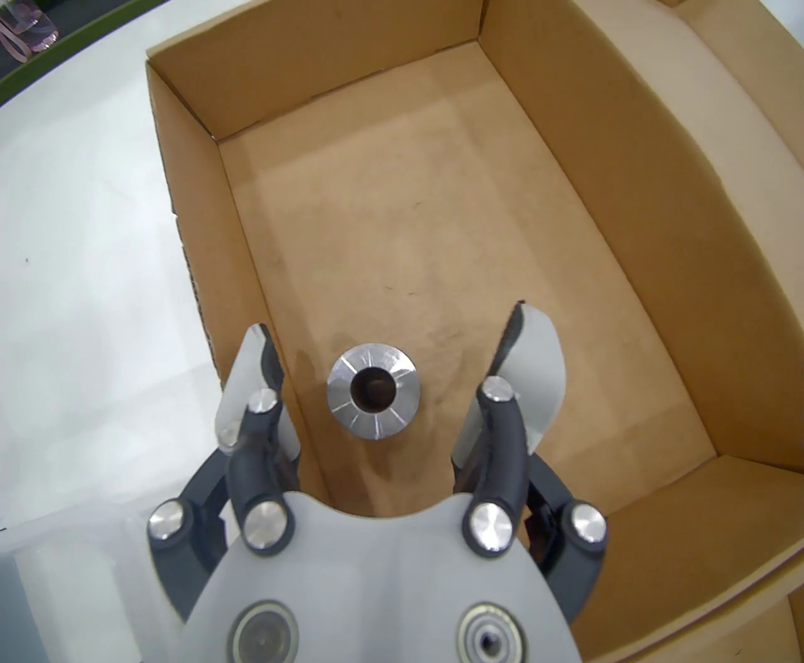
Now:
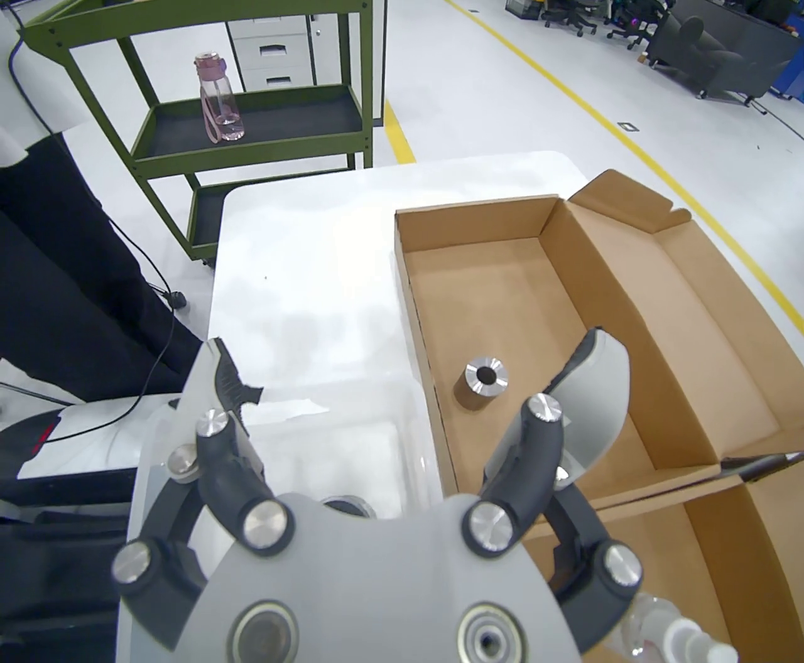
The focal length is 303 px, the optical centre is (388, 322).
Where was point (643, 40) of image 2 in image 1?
out of view
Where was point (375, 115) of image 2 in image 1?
out of view
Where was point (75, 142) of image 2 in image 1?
out of view
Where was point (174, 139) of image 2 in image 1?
out of view
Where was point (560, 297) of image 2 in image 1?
[533, 153]
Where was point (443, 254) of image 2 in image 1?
[303, 119]
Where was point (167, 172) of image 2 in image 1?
out of view
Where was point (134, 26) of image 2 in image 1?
out of view
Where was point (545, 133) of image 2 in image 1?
out of view
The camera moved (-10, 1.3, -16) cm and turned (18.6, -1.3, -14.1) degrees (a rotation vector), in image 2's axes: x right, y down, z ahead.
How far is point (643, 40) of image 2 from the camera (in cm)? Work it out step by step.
Match in image 1: out of view, so can't triangulate
Depth ≈ 281.0 cm
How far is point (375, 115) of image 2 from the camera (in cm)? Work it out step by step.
Match in image 1: out of view, so can't triangulate
Depth ≈ 181.1 cm
